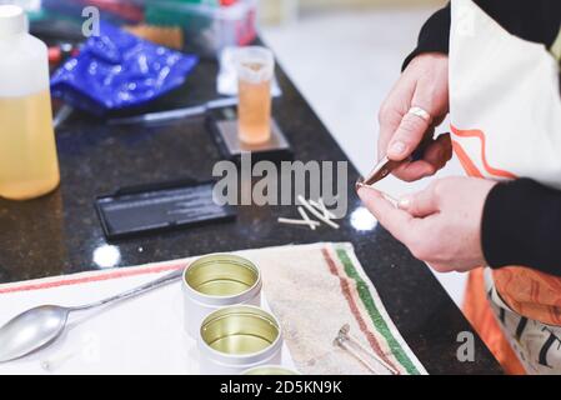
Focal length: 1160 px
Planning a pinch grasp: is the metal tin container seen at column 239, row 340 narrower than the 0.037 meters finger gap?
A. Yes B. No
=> B.
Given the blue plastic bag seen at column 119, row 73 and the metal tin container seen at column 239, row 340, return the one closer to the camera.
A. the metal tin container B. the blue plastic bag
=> A.
